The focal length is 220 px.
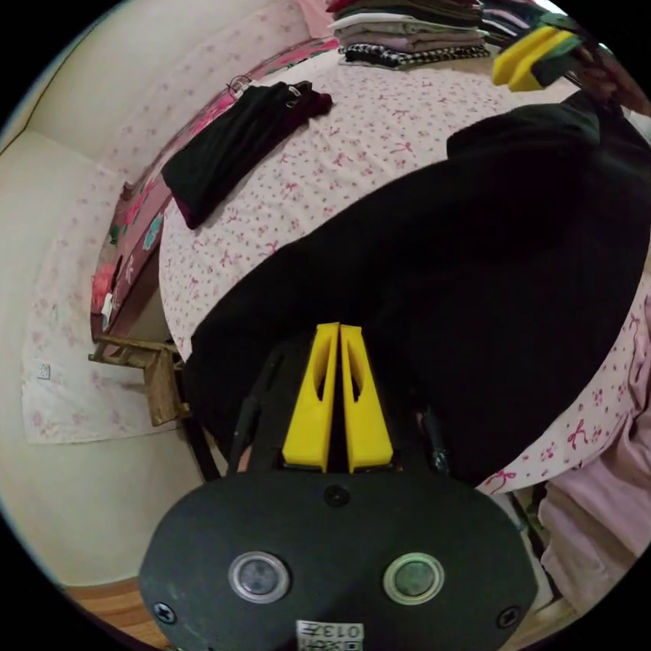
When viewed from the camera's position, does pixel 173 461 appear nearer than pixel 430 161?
No

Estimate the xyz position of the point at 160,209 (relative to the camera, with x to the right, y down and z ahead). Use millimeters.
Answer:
(-835, -576, 815)

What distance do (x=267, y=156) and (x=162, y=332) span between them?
5.181 feet

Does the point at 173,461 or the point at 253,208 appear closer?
the point at 253,208

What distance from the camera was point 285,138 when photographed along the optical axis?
0.342 metres

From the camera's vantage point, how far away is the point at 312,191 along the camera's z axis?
28.5 centimetres

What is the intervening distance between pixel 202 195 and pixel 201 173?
52 mm

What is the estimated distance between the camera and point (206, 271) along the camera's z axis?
357mm

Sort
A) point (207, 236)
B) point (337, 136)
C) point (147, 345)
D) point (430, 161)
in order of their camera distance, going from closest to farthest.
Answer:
point (430, 161)
point (337, 136)
point (207, 236)
point (147, 345)

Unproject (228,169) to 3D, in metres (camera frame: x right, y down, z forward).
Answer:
(-0.190, -0.297, 0.331)

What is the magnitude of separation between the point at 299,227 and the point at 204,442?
6.218 ft

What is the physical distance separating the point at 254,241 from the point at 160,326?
4.821 ft

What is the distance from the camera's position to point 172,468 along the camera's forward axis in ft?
3.758

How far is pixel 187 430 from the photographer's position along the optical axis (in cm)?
142.2

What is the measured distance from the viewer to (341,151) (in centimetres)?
27.8

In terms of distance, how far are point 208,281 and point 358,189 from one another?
0.285m

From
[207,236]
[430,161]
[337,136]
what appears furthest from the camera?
[207,236]

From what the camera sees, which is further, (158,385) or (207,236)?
(158,385)

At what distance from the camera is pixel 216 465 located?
1.446 metres

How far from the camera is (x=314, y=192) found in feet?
0.926

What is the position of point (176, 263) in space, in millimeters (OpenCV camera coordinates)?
(-344, -142, 422)

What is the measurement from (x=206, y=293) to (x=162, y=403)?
1.150 metres

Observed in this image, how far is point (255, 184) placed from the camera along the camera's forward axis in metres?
0.344
